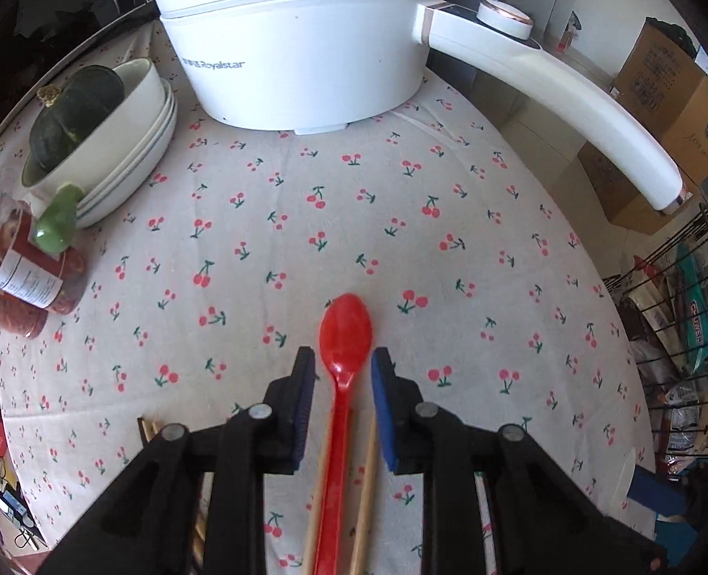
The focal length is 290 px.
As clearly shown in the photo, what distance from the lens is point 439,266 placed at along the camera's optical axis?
0.167m

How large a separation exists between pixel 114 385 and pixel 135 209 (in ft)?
0.442

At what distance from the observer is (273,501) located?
0.119 metres

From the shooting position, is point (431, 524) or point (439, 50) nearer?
point (431, 524)

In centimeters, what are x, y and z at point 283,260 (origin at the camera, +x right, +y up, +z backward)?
(-4.1, 1.5, -16.5)

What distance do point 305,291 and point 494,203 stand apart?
0.144 m

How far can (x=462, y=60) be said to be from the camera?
13.4 centimetres

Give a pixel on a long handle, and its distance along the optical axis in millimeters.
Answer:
(557, 107), 115 millimeters

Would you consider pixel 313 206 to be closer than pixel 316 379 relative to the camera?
No

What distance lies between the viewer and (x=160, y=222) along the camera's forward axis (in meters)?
0.170

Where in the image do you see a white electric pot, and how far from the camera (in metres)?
[299, 60], 0.129 metres

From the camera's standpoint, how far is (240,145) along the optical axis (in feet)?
0.640

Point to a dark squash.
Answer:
(78, 116)

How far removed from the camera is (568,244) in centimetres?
17.6

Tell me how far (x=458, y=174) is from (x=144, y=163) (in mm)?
236

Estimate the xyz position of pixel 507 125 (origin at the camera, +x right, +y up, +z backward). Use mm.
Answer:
(462, 476, -672)

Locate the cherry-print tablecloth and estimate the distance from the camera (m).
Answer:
(402, 215), 0.178 m

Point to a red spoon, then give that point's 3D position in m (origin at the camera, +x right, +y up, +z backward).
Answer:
[343,365], at (-0.005, -0.039, -0.140)

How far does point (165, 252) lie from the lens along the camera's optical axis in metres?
0.163

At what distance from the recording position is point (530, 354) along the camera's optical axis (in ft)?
0.490

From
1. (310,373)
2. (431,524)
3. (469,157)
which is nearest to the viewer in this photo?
(431,524)

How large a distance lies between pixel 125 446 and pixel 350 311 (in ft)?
0.558
